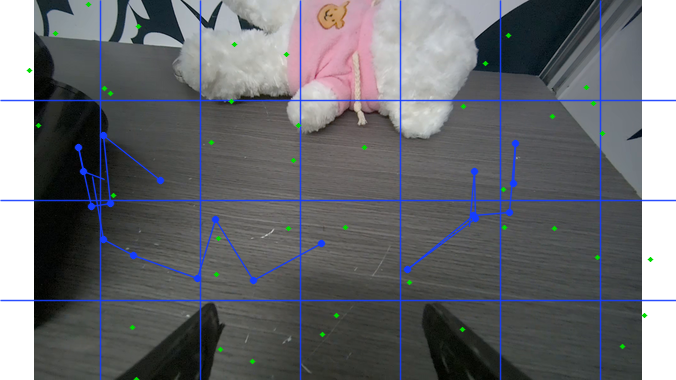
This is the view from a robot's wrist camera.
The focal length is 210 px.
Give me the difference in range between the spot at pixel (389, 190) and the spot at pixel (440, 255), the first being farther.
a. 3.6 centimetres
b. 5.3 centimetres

a. 3.6 centimetres

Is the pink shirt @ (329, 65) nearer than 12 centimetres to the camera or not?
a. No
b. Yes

a. No

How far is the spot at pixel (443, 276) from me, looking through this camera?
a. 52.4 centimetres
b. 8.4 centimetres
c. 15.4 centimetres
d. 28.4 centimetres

c. 15.4 centimetres

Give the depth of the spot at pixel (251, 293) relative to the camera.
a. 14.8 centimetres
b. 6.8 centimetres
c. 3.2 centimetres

a. 14.8 centimetres

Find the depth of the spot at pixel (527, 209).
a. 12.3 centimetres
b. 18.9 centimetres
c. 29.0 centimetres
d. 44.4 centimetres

b. 18.9 centimetres

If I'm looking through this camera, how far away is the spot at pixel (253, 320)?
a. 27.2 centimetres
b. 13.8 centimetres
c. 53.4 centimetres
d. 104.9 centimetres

b. 13.8 centimetres

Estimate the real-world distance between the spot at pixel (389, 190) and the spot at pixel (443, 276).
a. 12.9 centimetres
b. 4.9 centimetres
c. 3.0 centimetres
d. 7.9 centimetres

d. 7.9 centimetres

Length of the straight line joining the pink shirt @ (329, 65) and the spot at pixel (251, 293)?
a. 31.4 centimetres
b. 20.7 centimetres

b. 20.7 centimetres

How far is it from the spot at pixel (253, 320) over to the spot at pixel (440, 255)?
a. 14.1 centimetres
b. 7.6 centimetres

a. 14.1 centimetres

